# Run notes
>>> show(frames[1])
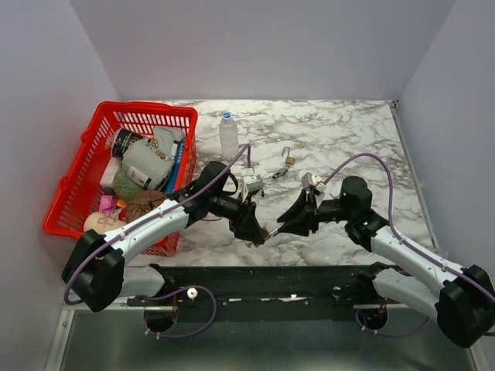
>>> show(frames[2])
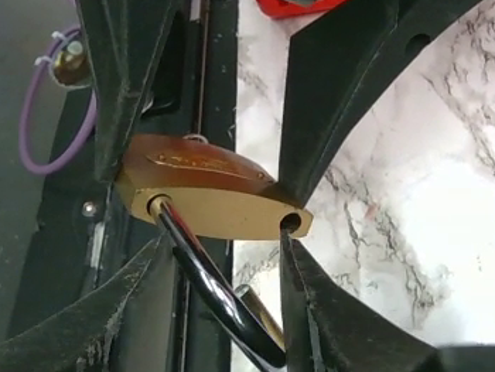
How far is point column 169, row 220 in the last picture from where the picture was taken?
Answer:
160 mm.
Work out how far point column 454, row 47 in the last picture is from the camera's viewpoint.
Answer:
403 mm.
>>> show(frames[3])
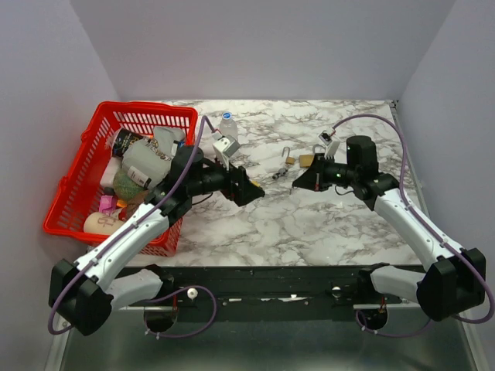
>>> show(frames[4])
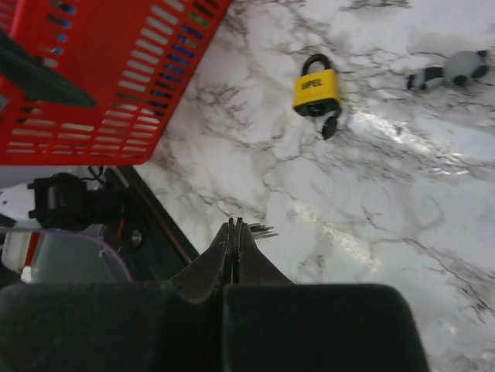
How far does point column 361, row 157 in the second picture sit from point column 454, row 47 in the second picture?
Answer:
115 mm.
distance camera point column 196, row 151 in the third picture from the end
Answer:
200 mm.
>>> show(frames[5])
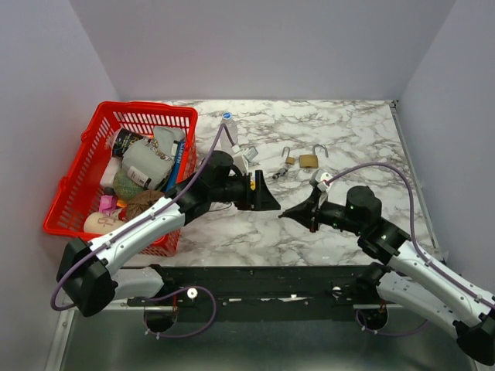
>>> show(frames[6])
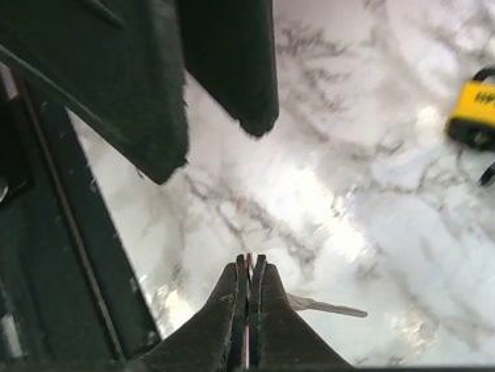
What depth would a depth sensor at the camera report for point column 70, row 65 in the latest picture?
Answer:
120 mm.
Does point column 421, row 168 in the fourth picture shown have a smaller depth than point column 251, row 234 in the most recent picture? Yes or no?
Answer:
Yes.
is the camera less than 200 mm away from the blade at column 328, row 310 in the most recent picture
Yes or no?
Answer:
No.
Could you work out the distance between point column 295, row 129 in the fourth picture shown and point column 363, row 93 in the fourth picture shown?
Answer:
83 mm.
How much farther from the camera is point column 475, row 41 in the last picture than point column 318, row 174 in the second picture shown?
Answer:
190 mm.
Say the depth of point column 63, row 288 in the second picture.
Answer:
385 mm.
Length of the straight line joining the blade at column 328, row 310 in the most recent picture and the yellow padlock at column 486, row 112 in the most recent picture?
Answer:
165 mm.
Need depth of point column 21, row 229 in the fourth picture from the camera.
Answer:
456 mm.
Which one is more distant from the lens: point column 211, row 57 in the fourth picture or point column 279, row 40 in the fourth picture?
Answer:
Point column 211, row 57 in the fourth picture.
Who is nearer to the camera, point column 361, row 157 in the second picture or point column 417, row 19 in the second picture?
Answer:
Point column 417, row 19 in the second picture.
